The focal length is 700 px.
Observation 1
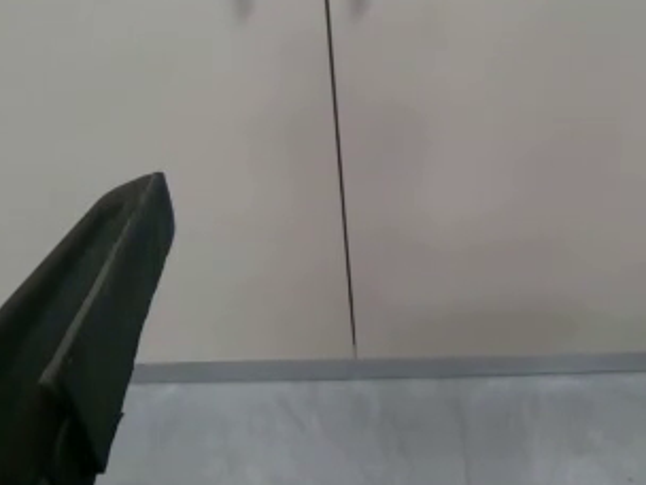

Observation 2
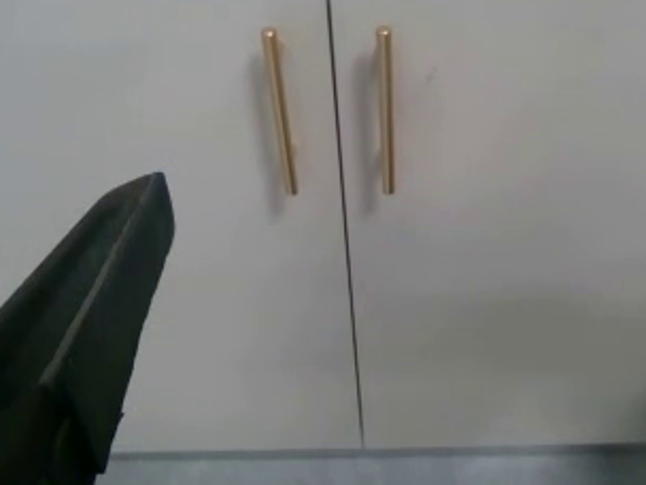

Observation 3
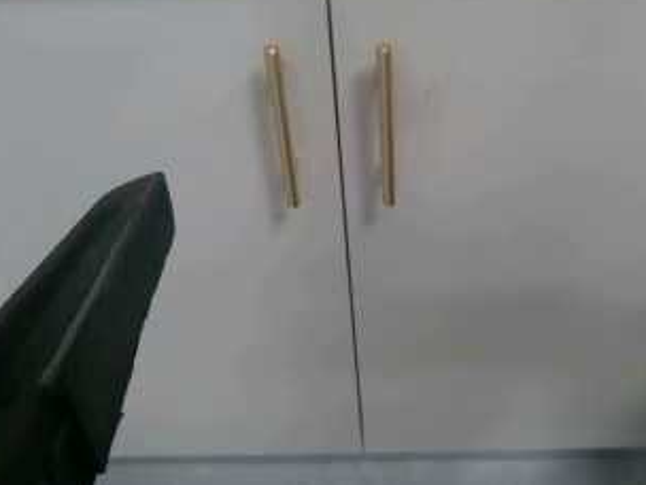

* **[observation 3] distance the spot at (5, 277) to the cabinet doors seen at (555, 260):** 51.5 centimeters.
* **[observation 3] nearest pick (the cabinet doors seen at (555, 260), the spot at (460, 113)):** The spot at (460, 113).
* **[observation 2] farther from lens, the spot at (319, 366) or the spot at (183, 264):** The spot at (319, 366).
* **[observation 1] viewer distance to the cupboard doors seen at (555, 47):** 47.5 centimeters.
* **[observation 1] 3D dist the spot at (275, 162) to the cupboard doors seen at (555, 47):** 23.4 centimeters.
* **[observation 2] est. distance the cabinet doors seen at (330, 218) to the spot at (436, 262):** 11.2 centimeters.
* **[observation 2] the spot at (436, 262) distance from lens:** 62.5 centimeters.
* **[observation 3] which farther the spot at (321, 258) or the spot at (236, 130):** The spot at (321, 258).
